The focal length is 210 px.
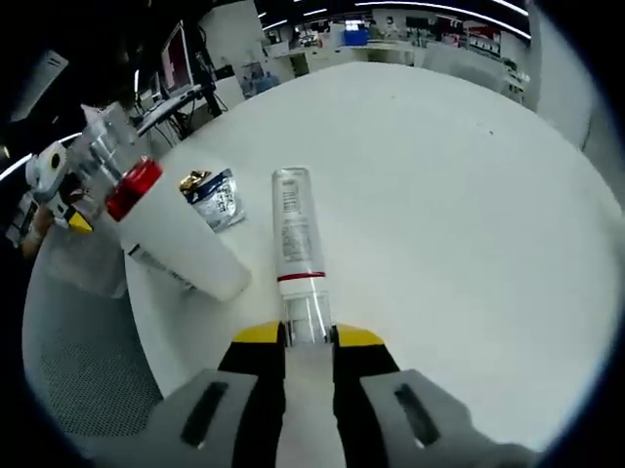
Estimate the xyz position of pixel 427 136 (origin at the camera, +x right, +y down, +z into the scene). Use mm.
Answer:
(174, -146, 246)

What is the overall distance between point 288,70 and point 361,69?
306.6 centimetres

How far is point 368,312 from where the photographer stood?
0.137m

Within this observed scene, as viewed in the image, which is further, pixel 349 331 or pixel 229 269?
pixel 229 269

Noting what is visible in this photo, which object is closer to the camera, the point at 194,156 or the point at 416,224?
the point at 416,224

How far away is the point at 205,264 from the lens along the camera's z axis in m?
0.123

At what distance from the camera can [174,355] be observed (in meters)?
0.138

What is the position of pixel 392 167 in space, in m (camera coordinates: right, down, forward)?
(0.095, -0.078, 0.218)

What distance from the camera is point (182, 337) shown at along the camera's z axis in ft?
0.488

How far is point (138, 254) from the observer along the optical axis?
0.117m

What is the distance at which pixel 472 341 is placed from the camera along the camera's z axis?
100 mm

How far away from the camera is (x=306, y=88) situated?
503 mm

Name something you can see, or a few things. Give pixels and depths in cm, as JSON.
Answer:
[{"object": "slim bottle", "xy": [293, 244], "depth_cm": 11.5}, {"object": "red-capped white bottle", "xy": [171, 244], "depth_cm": 9.7}]

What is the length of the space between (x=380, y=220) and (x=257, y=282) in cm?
12.2

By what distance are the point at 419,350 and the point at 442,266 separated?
0.229ft

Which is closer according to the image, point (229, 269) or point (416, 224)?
point (229, 269)

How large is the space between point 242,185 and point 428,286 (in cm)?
24.1

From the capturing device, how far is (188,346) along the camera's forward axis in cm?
14.3
